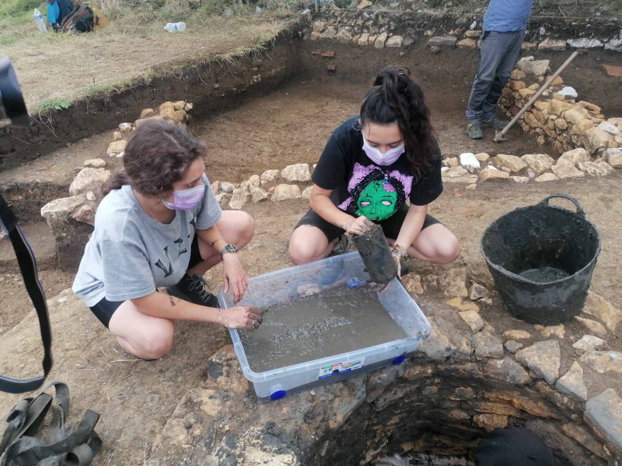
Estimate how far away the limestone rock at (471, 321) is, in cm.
212.3
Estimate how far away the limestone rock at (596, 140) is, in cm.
376.6
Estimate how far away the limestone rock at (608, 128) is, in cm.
391.8
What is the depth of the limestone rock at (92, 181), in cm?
362.5
